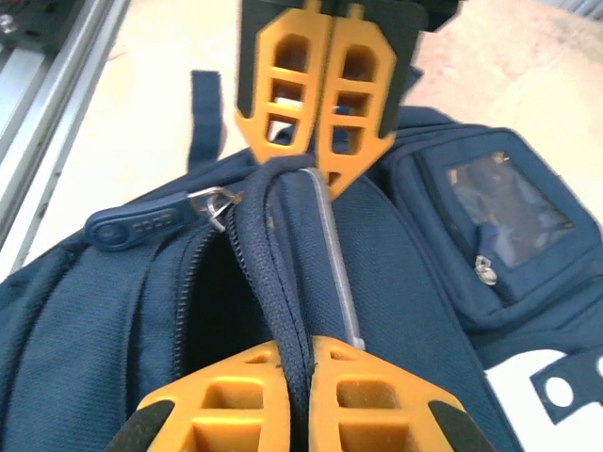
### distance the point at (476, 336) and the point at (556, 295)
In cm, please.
Around 7.2 centimetres

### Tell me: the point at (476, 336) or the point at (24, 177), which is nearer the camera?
The point at (476, 336)

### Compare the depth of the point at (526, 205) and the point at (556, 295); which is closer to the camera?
The point at (556, 295)

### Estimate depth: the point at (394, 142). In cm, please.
Around 24.2 centimetres

